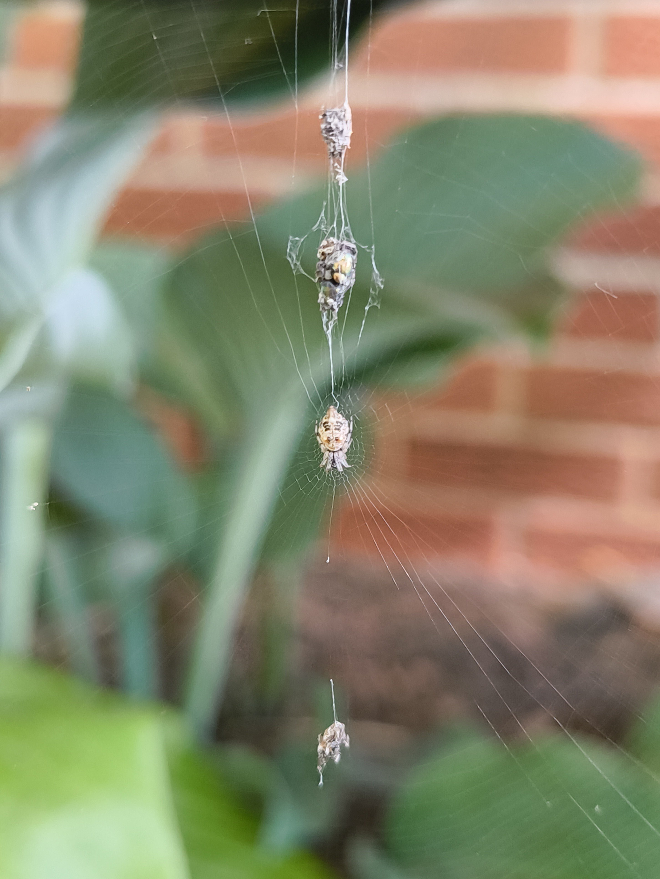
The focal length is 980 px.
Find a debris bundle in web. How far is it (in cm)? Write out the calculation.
Location: (331, 742)
Endpoints: (321, 787), (331, 678)
Apparent span = √((331 - 321)² + (787 - 678)²) = 109 px
Physical span ≈ 1.0 cm
Distance = focal length × physical span / apparent span = 980 × 1.0 / 109 = 9.0 cm
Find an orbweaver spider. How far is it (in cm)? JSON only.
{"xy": [334, 439], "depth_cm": 10.4}
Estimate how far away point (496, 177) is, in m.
0.084
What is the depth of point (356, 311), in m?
0.085
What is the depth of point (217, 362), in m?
0.095
